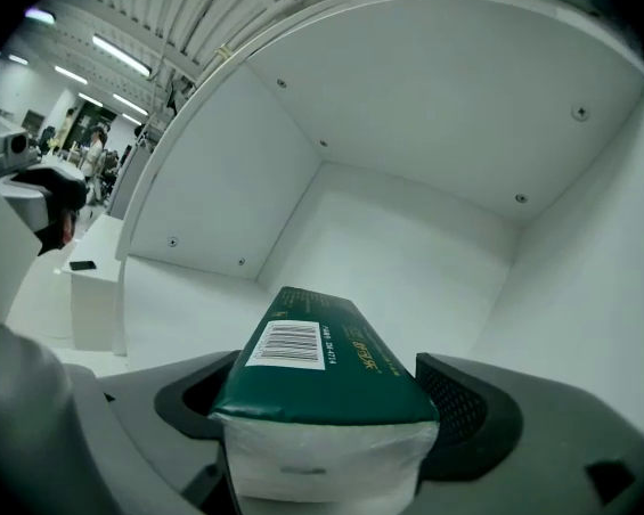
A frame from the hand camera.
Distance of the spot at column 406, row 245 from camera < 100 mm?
No.

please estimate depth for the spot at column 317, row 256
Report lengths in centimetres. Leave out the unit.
30.2

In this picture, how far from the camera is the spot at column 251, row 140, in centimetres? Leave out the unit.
23.9

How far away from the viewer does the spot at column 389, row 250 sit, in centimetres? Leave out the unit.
24.9

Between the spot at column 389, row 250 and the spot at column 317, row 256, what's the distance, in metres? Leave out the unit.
0.122

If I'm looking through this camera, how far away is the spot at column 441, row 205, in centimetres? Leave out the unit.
22.5

